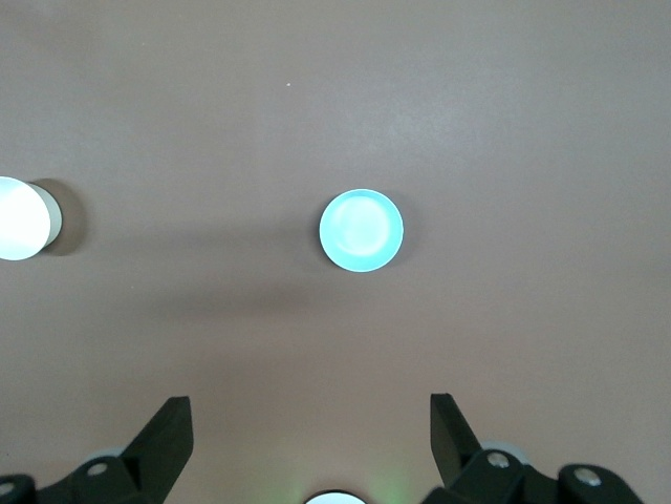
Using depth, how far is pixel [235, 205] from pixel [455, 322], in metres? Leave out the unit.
0.395
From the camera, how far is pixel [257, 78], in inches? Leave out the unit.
22.9
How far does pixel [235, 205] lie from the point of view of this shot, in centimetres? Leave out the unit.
62.0
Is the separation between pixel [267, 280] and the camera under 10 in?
no
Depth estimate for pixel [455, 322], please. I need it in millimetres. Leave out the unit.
656
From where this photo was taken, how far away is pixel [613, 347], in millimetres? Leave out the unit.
662
